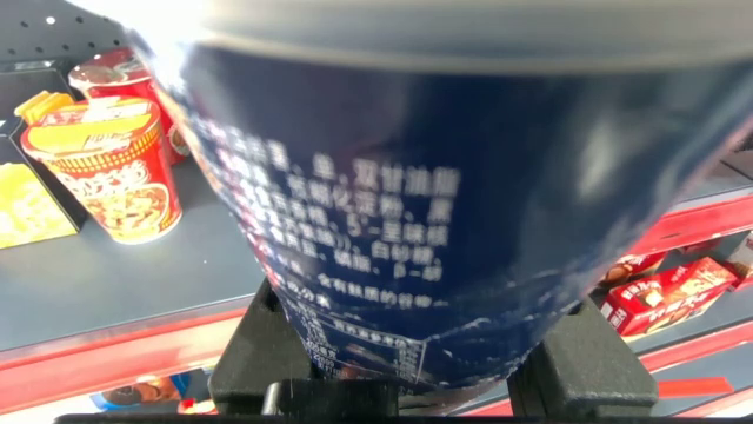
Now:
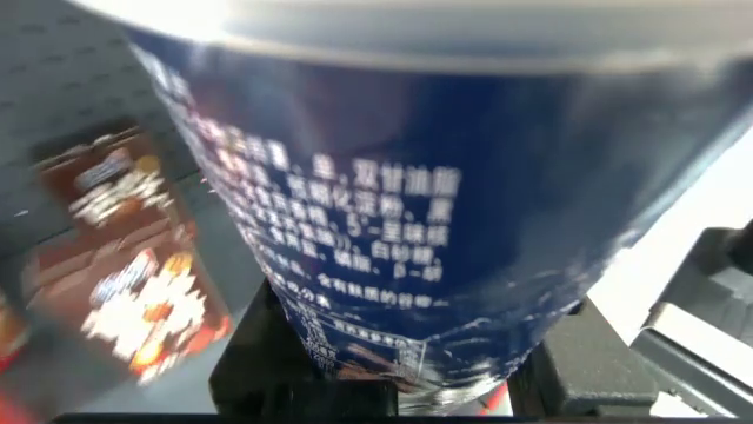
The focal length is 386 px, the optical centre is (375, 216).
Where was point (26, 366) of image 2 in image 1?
[183, 171]
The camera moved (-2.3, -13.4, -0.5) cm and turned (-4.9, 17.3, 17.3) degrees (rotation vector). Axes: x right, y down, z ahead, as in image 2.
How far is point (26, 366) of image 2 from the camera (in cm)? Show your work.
In image 1: (183, 171)
Lens distortion: small
With the camera's turn undone = (183, 171) rotated by (4.9, -17.3, -17.3) degrees = (-8, 217)
Disparity in y = 217 - 366 = -149 px
Pixels from centre = 217 - 216 = 1 px
Depth = (focal length * move down - pixels from centre * move ahead) / disparity = (386 * (-13.4) - 1 * (-0.5)) / (-149) = (-5172.4 - (-0.5)) / (-149) = -5171.9 / (-149) = 34.7 cm
